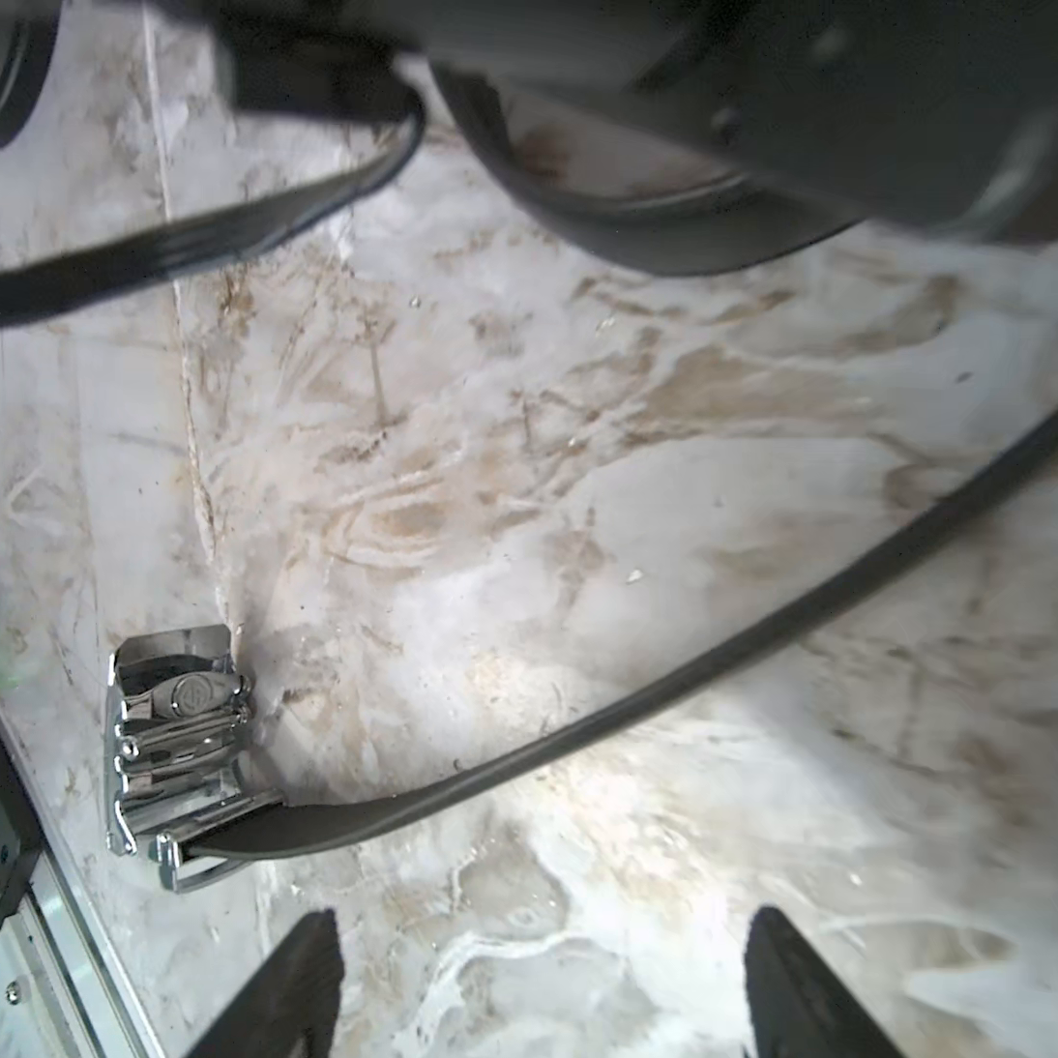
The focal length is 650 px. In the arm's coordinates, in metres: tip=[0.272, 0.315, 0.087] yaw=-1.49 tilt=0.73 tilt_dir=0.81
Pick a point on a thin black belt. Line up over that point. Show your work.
Thin black belt: at (735, 641)
Where the gripper would land: (691, 825)
Offset right in the image ≈ 0.011 m
Offset up in the image ≈ 0.040 m
Image right, in the arm's axes = (cos(yaw), sin(yaw)) = (cos(-1.49), sin(-1.49)) = (0.081, -0.997)
Image up, in the arm's axes = (-sin(yaw), cos(yaw)) = (0.997, 0.081)
Move = offset right · image right + offset up · image up = 0.011 · (0.081, -0.997) + 0.040 · (0.997, 0.081) = (0.041, -0.008) m
New position = tip + move = (0.272, 0.315) + (0.041, -0.008) = (0.313, 0.307) m
Length of the move = √(0.041² + (-0.008)²) = 0.042 m
Lined up already (within 0.02 m)? 0.042 ≥ 0.02, so no
